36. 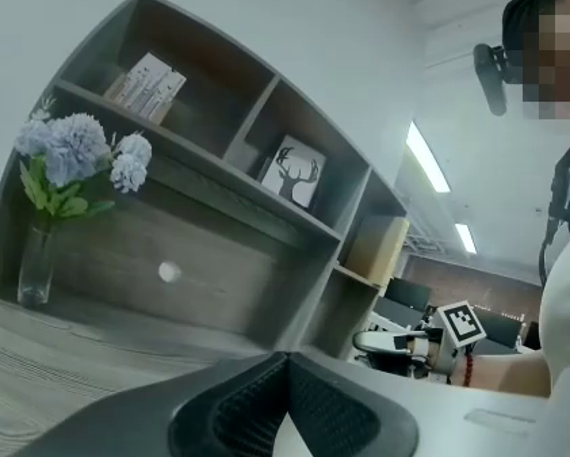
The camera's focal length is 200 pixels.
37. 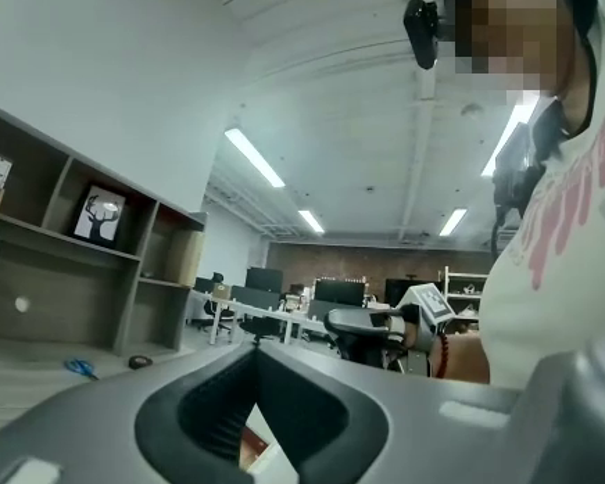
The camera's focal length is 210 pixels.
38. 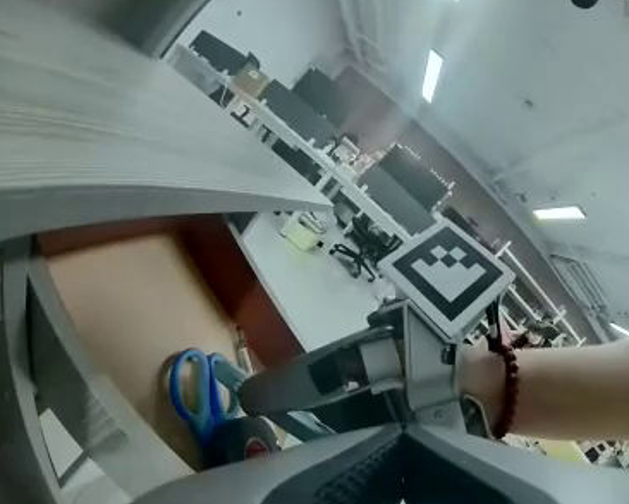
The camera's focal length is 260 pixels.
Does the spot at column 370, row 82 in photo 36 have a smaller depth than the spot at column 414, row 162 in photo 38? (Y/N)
Y
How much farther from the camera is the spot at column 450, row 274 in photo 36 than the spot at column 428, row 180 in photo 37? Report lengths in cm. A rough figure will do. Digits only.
90
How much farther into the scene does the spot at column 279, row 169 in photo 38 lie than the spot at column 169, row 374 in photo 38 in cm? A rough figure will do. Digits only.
7
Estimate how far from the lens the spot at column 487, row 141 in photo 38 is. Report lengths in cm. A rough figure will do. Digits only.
341
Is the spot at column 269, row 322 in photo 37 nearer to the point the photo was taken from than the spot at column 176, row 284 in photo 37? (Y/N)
N
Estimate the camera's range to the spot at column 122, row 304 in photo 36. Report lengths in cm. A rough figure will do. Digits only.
35
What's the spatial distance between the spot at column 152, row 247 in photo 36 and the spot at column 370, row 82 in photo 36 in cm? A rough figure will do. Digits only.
91
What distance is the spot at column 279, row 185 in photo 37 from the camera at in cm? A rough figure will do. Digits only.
279
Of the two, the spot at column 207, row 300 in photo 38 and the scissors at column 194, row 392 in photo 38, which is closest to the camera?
scissors at column 194, row 392 in photo 38
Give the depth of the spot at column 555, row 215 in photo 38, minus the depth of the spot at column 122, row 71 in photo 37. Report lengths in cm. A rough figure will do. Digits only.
213
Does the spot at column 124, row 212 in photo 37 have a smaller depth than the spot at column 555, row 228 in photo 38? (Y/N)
Y
